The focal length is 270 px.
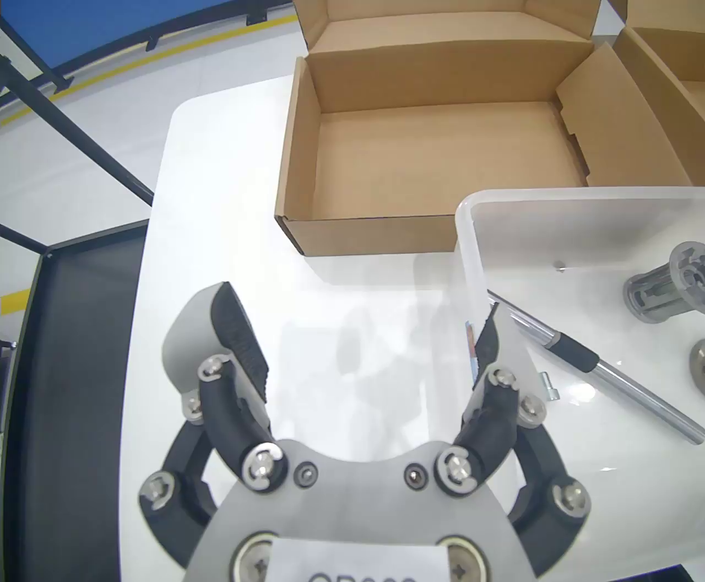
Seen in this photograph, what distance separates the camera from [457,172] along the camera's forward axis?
290 millimetres

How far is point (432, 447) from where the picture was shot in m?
0.064

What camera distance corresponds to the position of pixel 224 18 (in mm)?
1590

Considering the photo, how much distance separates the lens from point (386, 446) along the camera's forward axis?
209 mm

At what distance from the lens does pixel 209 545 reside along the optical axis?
0.051 meters

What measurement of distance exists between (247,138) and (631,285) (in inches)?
17.69

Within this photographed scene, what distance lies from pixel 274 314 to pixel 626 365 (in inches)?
12.47

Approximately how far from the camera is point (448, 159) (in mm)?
296

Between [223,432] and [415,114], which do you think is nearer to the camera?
[223,432]

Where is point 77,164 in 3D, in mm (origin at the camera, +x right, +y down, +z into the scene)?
(-1586, -764, 1433)

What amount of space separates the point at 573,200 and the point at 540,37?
24.3cm

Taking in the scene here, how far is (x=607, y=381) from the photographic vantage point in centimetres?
20.1

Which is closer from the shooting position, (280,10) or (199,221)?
(199,221)

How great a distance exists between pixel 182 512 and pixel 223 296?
0.221 feet

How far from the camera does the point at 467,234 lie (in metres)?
0.156

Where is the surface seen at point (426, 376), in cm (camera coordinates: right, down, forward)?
(6.9, 7.0, 22.2)

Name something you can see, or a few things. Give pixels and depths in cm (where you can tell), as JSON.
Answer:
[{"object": "rod", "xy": [649, 397]}, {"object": "tray", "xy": [468, 231], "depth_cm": 15.7}]

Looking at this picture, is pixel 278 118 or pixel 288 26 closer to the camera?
pixel 278 118
